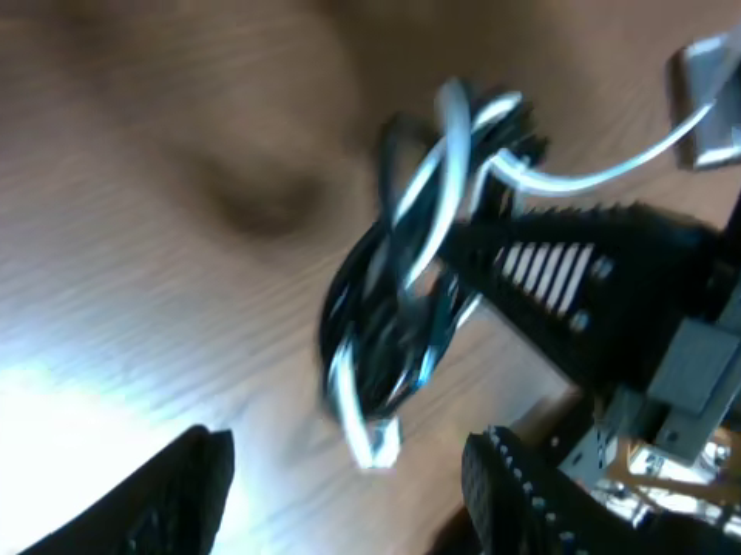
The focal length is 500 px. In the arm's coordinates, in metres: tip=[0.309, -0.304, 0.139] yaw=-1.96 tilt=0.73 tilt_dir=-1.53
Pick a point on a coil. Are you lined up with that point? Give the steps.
Coil: at (392, 293)
Spot straight below the gripper: (125, 310)
Error right in the picture: about 0.065 m
Error up in the picture: about 0.014 m
Picture right, in the arm's axes = (cos(yaw), sin(yaw)) = (cos(-1.96), sin(-1.96)) = (-0.379, -0.925)
Picture up, in the arm's axes = (-sin(yaw), cos(yaw)) = (0.925, -0.379)
Move = error right * picture right + error up * picture up = 0.065 * (-0.379, -0.925) + 0.014 * (0.925, -0.379) = (-0.012, -0.065) m
Target = tip + move = (0.309, -0.304) + (-0.012, -0.065) = (0.297, -0.369) m
Length of the move = sqrt((-0.012)^2 + (-0.065)^2) = 0.066 m
Lined up (within 0.02 m)? 0.066 >= 0.02, so no
